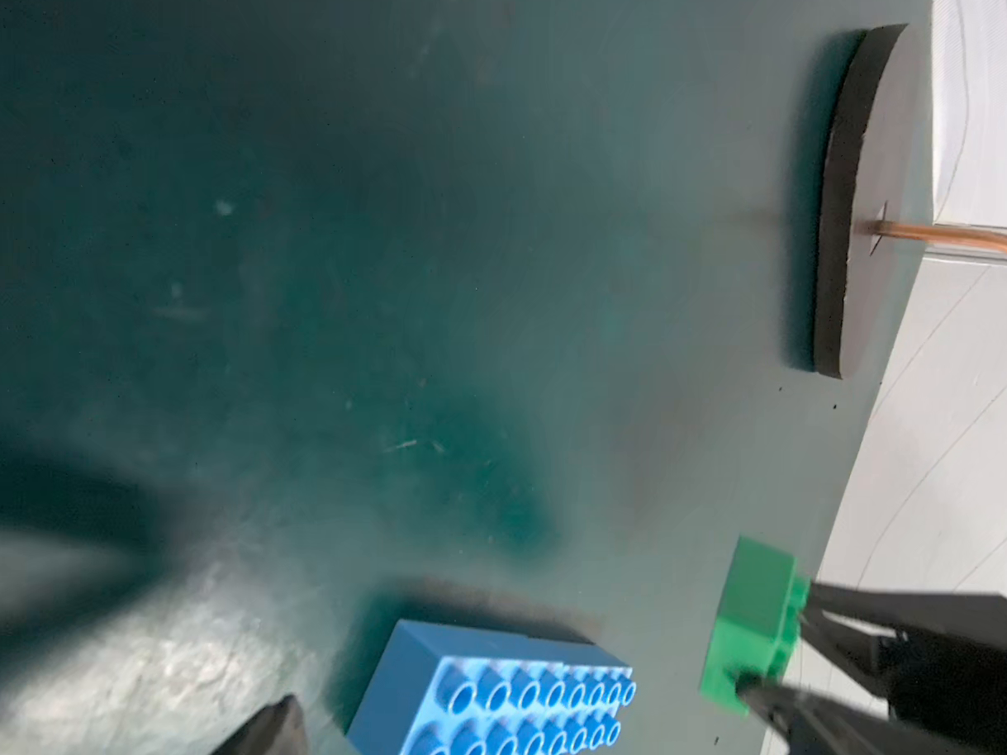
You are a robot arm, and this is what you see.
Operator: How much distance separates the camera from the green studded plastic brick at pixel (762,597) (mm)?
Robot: 173
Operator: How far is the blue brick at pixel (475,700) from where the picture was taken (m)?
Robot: 0.146
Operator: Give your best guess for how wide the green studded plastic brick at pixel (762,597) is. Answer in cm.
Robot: 2.7
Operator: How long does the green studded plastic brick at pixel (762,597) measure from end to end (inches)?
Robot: 2.1
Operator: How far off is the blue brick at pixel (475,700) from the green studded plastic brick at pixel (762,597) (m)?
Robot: 0.091
